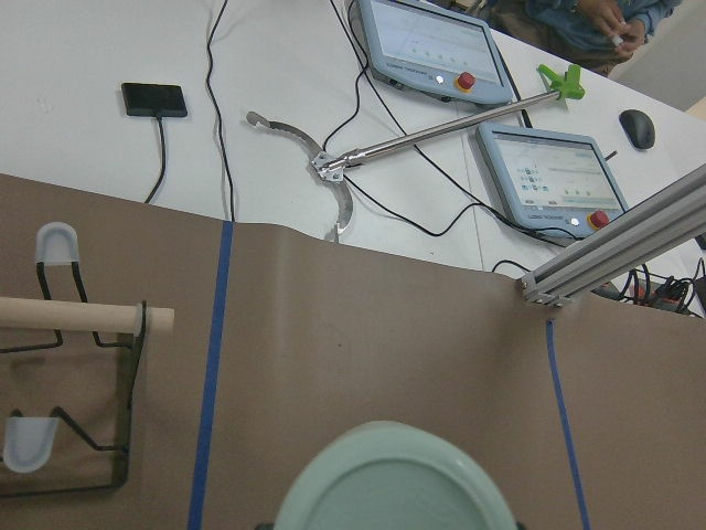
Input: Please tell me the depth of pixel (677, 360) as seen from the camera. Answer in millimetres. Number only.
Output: 720
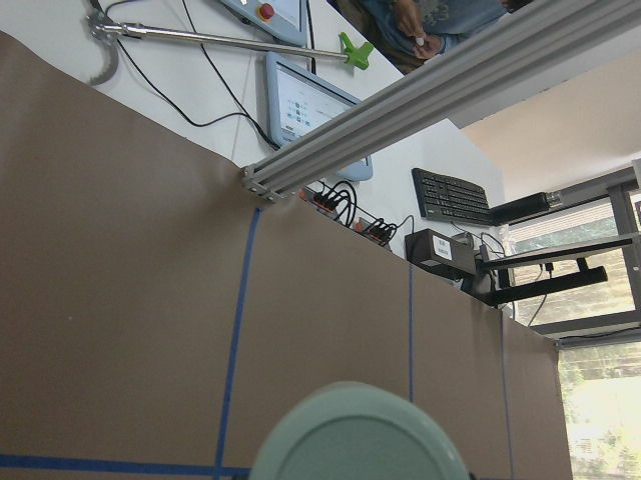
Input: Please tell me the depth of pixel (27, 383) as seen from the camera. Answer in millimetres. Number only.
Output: 423
